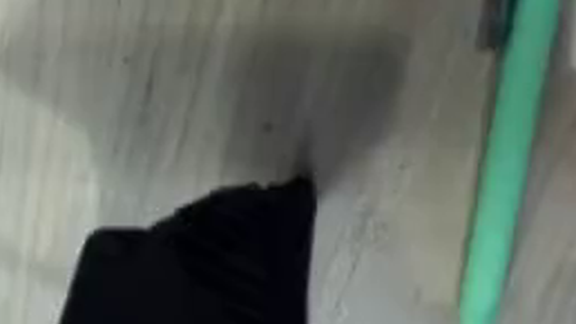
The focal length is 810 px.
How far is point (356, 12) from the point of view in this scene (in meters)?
0.186

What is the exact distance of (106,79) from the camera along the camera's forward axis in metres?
0.191

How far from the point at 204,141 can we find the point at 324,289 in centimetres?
5.3

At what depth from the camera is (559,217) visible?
21.1 centimetres

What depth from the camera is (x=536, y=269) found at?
0.716ft

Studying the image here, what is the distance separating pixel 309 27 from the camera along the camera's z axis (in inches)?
7.36

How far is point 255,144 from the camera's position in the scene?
0.200 metres

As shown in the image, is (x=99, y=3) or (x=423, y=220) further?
(x=423, y=220)

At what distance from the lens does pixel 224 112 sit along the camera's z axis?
0.196 metres

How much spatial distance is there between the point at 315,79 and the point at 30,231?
0.082 meters

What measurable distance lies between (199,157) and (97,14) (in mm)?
42

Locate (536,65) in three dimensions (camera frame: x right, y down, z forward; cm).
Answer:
(5.7, -2.2, 18.4)

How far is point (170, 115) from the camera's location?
195 mm

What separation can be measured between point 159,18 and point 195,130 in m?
0.029

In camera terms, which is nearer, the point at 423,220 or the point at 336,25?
the point at 336,25

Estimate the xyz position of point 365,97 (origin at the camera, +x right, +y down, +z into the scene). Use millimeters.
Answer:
(19, -16, 195)
